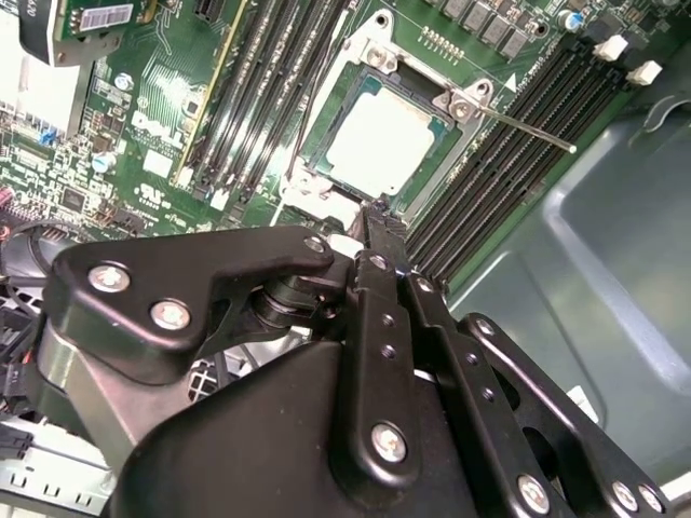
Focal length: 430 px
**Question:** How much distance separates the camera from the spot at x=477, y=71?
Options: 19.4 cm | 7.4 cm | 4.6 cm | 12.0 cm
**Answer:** 19.4 cm

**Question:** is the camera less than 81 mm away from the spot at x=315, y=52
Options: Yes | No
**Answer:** No

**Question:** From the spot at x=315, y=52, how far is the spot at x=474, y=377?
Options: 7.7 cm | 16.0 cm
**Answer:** 16.0 cm

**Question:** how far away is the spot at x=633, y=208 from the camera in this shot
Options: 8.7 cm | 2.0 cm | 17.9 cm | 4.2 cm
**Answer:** 17.9 cm

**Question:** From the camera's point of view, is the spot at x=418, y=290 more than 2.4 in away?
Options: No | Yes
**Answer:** Yes

